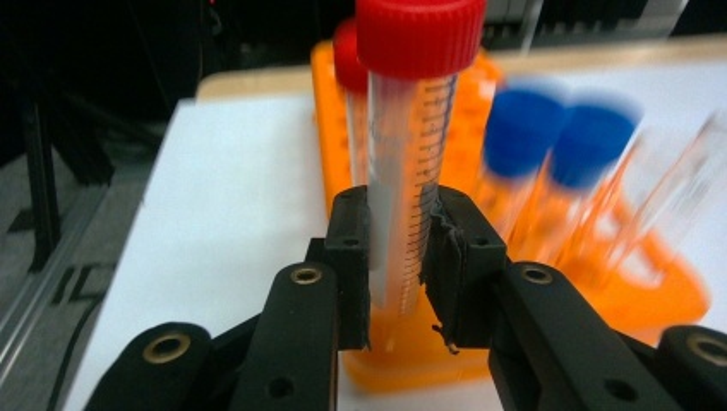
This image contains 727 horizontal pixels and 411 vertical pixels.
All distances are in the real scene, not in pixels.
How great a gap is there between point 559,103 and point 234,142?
0.784 ft

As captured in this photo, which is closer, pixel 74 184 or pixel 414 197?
pixel 414 197

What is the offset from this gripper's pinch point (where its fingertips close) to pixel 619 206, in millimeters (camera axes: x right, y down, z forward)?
(100, -7, 44)

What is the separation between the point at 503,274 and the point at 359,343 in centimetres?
3.5

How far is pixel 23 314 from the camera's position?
2.820 ft

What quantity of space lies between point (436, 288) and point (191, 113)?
28.2 centimetres

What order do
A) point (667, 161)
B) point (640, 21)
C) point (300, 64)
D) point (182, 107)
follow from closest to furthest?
1. point (667, 161)
2. point (182, 107)
3. point (300, 64)
4. point (640, 21)

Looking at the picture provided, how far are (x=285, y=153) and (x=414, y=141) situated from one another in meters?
0.212

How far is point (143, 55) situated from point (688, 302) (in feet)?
4.441

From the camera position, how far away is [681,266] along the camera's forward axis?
0.133 m

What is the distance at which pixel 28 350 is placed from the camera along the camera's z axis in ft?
2.621

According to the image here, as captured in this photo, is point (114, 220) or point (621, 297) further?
point (114, 220)

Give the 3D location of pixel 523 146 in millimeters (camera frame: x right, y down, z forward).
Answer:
(34, -13, 78)

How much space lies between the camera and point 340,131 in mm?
197

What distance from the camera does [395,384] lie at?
13.1 centimetres

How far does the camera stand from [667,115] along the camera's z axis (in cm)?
29.9

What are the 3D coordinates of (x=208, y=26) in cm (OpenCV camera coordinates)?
(-52.0, -60.3, 123.8)

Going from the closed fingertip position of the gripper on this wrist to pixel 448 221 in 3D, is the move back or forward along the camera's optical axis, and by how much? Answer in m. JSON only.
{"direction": "back", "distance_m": 0.027}

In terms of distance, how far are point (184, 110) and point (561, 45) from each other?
2.232 metres

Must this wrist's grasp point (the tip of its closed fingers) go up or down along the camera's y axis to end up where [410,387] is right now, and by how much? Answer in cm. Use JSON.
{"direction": "down", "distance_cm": 5.8}

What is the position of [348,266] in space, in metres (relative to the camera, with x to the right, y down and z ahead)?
(-0.003, 0.012, 0.077)

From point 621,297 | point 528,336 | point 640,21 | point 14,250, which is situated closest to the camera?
point 528,336

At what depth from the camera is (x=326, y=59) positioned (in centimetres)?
26.6

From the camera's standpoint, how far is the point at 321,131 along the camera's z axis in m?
0.199

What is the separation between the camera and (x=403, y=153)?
0.213 feet

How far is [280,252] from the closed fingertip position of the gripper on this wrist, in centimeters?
10.3

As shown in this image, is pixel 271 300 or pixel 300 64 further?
pixel 300 64
